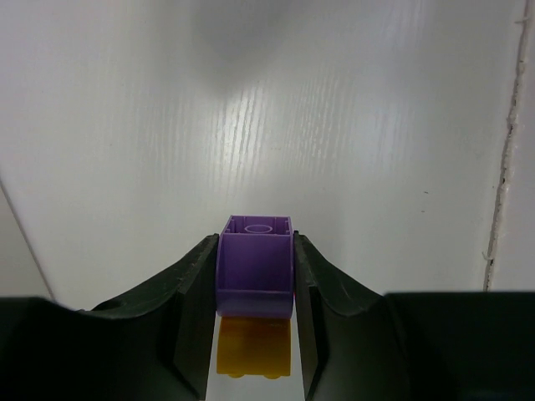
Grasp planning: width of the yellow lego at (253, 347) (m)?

0.030 m.

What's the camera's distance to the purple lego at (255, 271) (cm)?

13.2 cm.

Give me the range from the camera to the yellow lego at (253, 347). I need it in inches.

5.3 in.

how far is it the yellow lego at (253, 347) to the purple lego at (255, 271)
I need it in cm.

3.2 cm.

